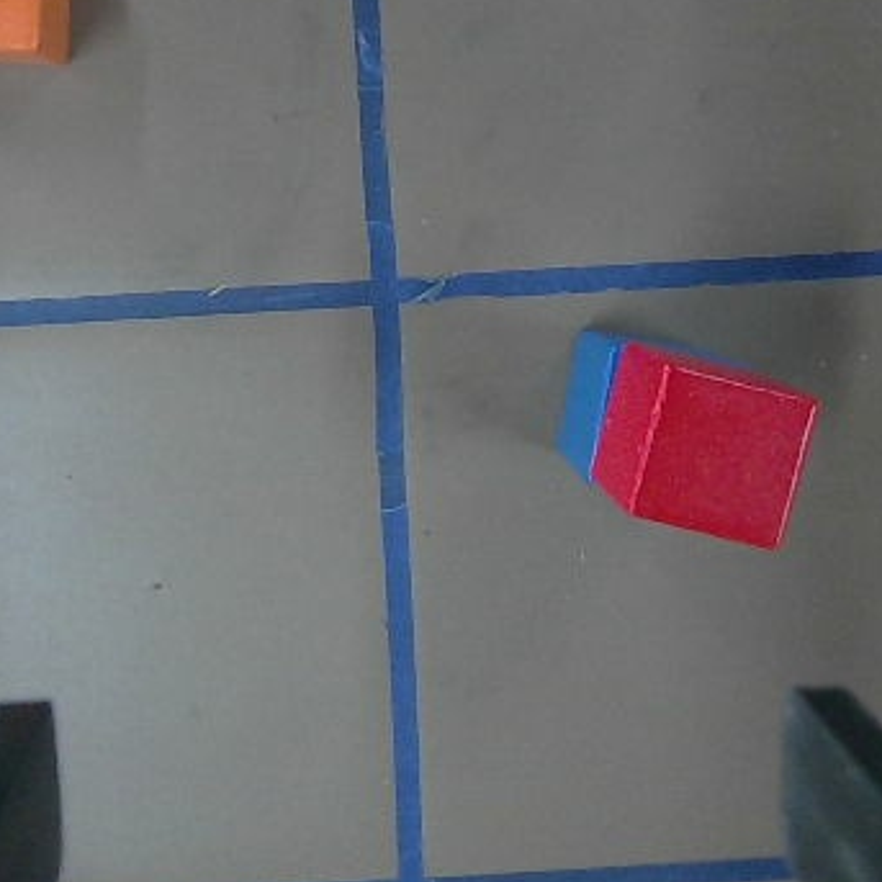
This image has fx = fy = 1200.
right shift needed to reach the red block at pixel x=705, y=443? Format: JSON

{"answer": true}

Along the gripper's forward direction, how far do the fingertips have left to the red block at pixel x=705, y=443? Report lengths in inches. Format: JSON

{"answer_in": 7.9}

